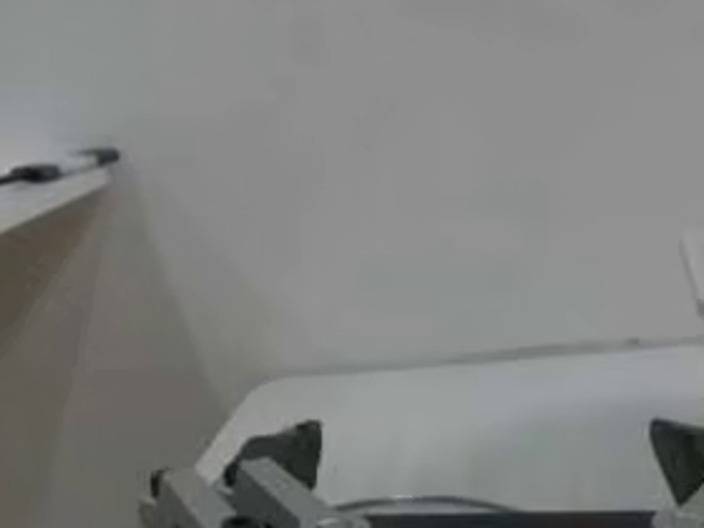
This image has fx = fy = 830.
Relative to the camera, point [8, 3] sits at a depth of seventy-two centimetres.
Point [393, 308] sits seventy-one centimetres from the camera.
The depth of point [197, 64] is sixty-nine centimetres.
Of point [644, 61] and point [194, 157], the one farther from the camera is point [194, 157].
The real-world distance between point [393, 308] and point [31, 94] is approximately thirty-six centimetres.
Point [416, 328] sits seventy-one centimetres from the camera.
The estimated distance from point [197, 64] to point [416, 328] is twenty-nine centimetres.
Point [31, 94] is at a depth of seventy-four centimetres.
